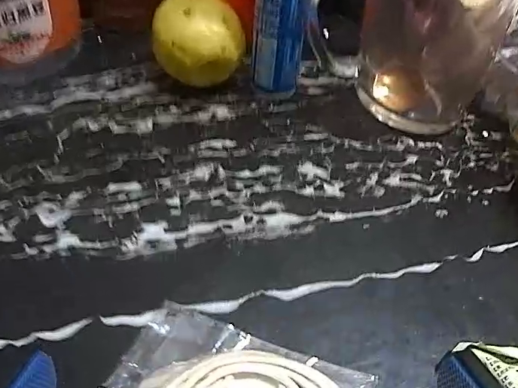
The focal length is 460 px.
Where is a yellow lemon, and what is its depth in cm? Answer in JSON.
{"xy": [199, 34], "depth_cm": 23.1}
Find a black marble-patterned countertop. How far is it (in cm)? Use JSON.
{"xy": [245, 196], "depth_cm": 21.7}
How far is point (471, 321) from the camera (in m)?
0.180
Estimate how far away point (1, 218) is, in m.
0.199
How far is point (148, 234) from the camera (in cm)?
20.0
